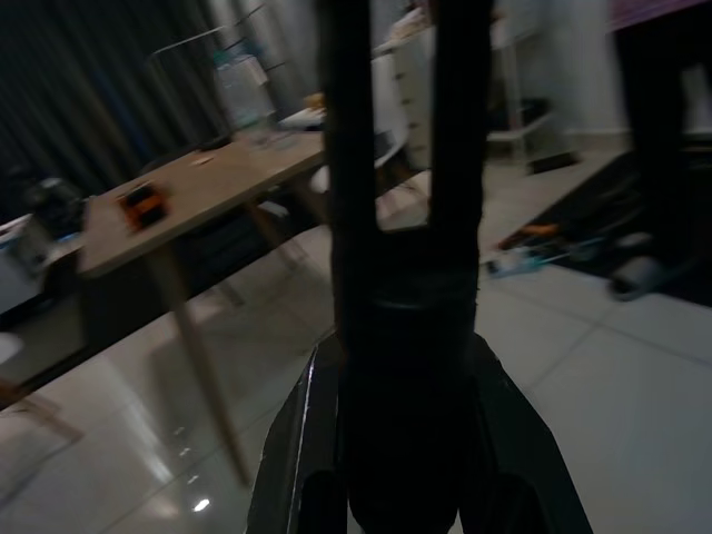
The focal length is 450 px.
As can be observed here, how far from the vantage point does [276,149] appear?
114.5 centimetres

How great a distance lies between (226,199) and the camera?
2.998 ft

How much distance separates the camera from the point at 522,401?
7.5cm

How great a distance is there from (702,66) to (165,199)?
125.0 cm

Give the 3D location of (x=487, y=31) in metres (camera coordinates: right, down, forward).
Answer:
(0.019, -0.034, 0.065)

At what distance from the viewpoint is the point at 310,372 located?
81 millimetres

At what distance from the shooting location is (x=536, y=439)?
0.068m

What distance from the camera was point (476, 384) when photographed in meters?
0.075

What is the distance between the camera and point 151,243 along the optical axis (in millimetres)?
875

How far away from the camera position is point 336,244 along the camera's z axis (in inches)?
2.60

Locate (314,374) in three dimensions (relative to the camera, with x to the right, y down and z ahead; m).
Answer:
(-0.008, 0.020, 0.080)

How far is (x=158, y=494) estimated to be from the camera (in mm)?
1179

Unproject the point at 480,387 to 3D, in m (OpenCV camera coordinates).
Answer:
(0.021, 0.021, 0.075)

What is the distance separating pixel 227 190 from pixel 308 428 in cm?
95.7

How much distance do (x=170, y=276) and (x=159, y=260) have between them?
0.041 meters
